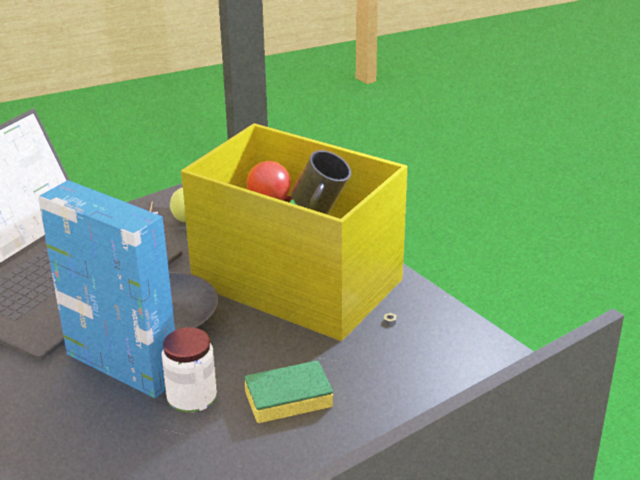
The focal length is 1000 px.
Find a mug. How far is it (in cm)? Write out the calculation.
Pixel: (318, 185)
Edge pixels: (302, 172), (339, 192)
Apparent size = √((339 - 302)² + (192 - 172)²) = 42 px
Physical size ≈ 6.8 cm
Depth = focal length × physical size / apparent size = 1000 × 6.8 / 42 = 161.9 cm
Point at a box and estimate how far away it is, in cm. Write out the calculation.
Pixel: (109, 283)
Edge pixels: (97, 192), (133, 386)
Apparent size = √((133 - 97)² + (386 - 192)²) = 197 px
Physical size ≈ 29.8 cm
Depth = focal length × physical size / apparent size = 1000 × 29.8 / 197 = 151.3 cm
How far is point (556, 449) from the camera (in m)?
1.434
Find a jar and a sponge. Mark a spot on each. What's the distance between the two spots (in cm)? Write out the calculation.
Jar: at (189, 370), depth ≈ 139.2 cm
Sponge: at (288, 391), depth ≈ 143.2 cm
Difference in the image plane ≈ 14.1 cm
Depth difference = 143.2 - 139.2 = 4.0 cm
Total distance = √(difference in the image plane² + depth difference²) = √(14.1² + 4.0²) = 14.7 cm
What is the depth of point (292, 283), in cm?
157.6
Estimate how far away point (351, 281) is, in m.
1.543
